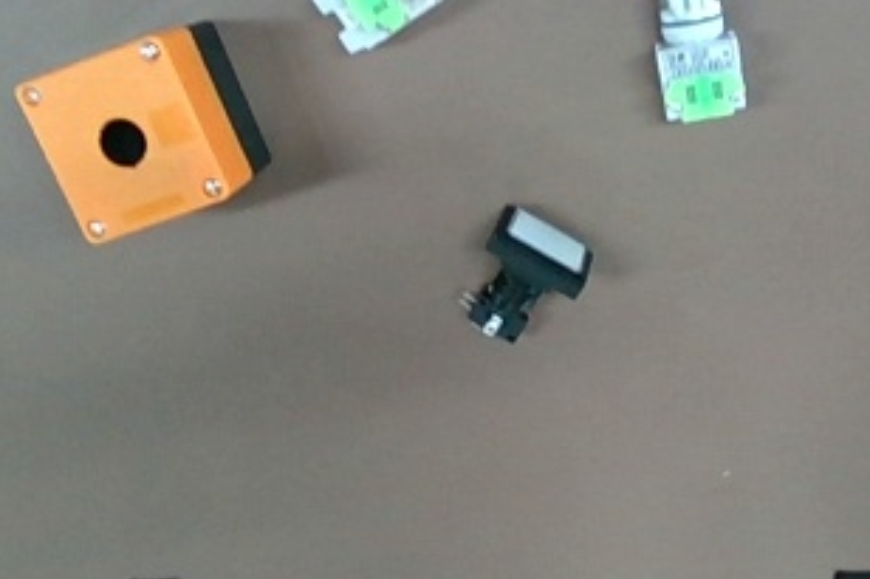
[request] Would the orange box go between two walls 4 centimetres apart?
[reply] No
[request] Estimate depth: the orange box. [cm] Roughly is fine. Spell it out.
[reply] Forty-eight centimetres
